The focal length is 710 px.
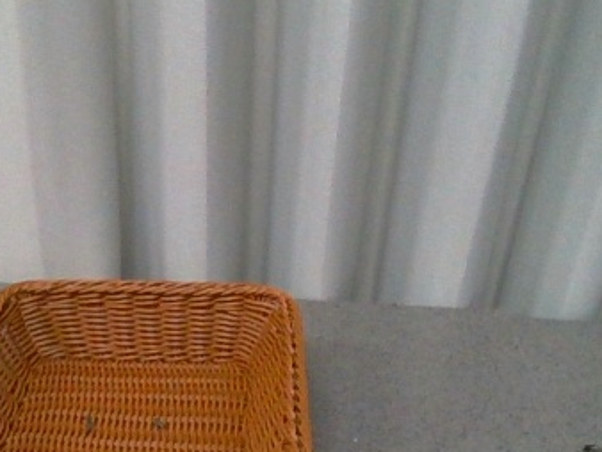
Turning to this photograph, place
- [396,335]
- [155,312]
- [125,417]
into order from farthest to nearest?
[396,335], [155,312], [125,417]

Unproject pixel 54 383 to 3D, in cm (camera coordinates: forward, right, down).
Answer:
(52.9, -19.3, 12.3)

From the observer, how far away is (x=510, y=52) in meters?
0.62

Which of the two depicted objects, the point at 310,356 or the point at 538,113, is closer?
the point at 310,356

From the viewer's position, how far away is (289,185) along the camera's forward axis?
0.69 meters

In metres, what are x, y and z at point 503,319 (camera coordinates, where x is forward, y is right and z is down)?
(0.710, 0.193, 0.092)

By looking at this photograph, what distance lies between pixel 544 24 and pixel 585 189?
152mm

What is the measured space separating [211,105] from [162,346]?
0.21m

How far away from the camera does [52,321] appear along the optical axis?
559 millimetres

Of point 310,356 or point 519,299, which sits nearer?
point 310,356

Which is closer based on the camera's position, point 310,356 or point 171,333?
point 171,333

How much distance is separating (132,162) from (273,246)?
16.5 centimetres

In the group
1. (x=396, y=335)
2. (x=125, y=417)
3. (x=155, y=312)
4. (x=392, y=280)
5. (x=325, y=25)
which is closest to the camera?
(x=125, y=417)

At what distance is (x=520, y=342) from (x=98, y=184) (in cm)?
41.8

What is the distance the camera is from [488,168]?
2.155 feet

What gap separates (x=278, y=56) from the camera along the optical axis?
25.80 inches

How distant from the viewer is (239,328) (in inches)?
22.61

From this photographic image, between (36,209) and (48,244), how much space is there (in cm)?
3.8

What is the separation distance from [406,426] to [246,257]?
0.27 m

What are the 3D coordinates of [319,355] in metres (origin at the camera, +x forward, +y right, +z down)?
(0.625, 0.016, 0.114)

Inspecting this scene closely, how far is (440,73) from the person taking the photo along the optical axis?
0.65m

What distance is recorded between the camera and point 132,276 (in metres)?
0.73

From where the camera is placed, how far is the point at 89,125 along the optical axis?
631 millimetres
